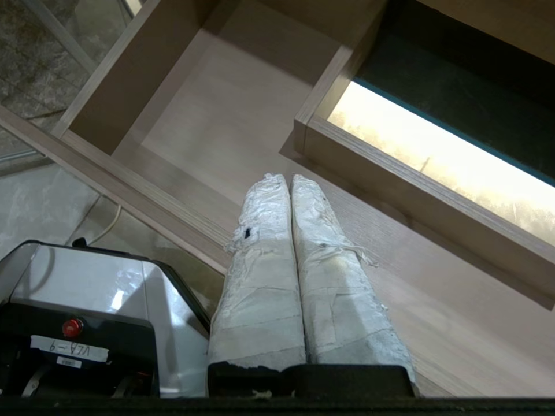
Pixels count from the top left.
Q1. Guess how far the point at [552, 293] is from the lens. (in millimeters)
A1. Depth: 511 millimeters.

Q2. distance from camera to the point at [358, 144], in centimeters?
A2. I'd say 45.0 centimeters.

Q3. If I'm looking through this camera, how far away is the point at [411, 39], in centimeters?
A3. Roughly 63.6 centimeters.

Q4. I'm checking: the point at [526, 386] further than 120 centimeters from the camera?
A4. no

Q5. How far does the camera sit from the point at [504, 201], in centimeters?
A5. 58.2 centimeters.

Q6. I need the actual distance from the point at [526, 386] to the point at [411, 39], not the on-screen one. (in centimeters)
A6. Close to 54.1 centimeters.

